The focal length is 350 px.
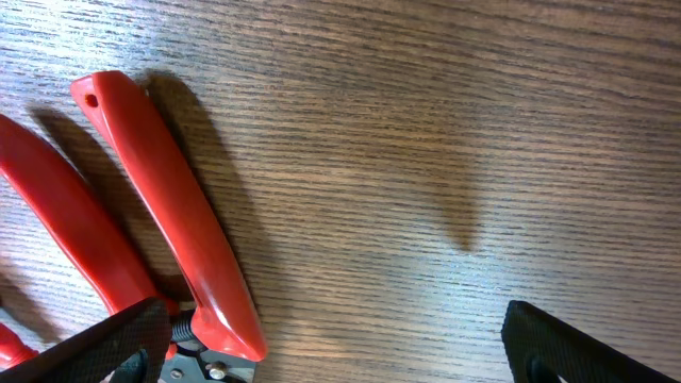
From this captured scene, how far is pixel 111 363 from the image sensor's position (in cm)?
7.1

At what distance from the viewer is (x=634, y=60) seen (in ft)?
0.28

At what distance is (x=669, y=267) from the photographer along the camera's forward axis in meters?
0.11

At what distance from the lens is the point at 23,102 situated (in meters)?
0.10

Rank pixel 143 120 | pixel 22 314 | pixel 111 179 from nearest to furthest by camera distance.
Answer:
pixel 143 120 < pixel 111 179 < pixel 22 314

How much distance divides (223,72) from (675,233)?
14.2 cm

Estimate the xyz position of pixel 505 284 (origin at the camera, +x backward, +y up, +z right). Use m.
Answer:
(-0.116, -0.032, 0.057)

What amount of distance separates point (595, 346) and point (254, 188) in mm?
91

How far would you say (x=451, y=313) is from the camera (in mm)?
122

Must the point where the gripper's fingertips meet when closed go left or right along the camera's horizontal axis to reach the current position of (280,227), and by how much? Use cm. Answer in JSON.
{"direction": "left", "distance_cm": 1.8}

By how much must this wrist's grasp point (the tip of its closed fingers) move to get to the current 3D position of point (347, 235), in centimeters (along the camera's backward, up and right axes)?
(-1.6, 2.0, 0.3)

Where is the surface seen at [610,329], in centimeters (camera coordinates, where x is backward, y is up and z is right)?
(-12.1, -4.9, 9.7)

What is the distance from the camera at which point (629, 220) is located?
10.4cm

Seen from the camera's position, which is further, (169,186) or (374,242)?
(374,242)

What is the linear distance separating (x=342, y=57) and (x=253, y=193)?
48 millimetres

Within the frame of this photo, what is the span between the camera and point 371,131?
0.10 meters

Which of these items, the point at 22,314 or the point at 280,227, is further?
the point at 22,314

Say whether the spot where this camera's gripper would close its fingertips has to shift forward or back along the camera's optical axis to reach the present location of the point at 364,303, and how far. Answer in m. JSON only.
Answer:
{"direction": "forward", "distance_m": 0.027}

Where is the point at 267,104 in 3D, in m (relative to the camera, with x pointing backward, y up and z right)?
(-0.096, 0.024, -0.019)

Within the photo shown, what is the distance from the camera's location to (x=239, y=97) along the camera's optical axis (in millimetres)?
95

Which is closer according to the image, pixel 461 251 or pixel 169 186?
pixel 169 186

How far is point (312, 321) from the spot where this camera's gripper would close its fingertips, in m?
0.04

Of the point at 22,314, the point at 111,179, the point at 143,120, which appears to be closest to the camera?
the point at 143,120

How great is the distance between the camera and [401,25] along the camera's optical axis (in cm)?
8.6

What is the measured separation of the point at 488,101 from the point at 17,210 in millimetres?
152

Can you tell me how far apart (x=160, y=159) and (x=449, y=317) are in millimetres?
107

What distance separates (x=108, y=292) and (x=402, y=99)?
0.10 metres
